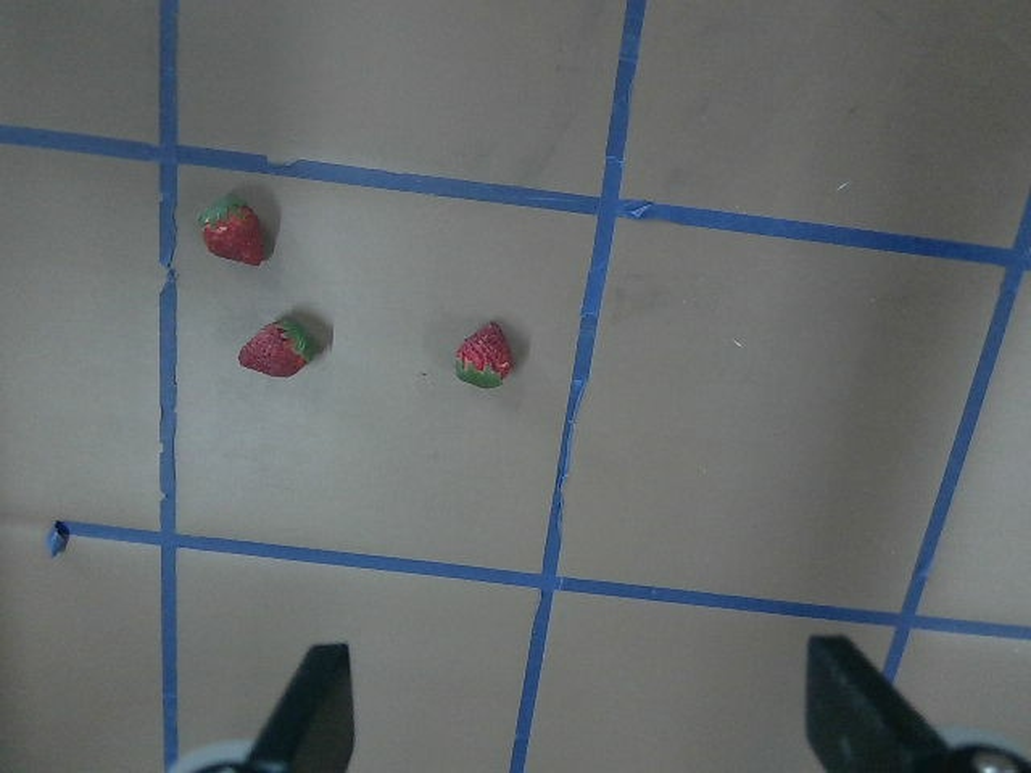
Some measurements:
Please work out how wide the gripped strawberry @ 231,224 is. Reply in plain English.
Roughly 2.9 centimeters.

What's the depth of the gripped strawberry @ 231,224 in this frame? Reply in plain English.
The depth is 39.0 centimeters.

